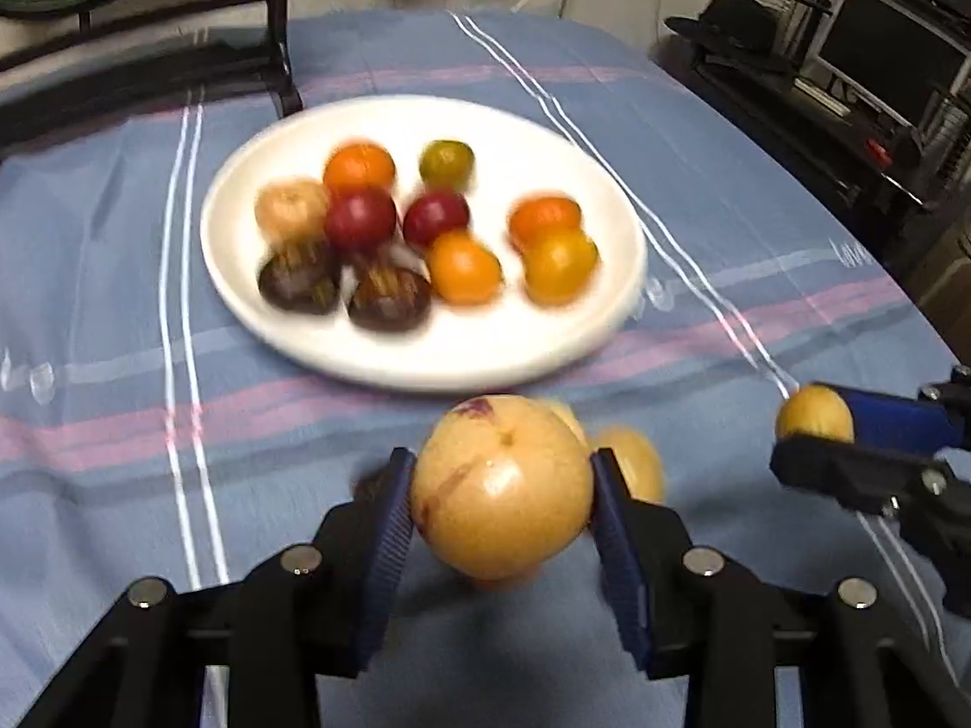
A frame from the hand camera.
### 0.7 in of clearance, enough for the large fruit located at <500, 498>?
No

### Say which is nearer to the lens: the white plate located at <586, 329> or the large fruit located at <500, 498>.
The large fruit

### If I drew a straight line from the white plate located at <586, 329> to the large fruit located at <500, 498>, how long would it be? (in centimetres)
15.6 cm

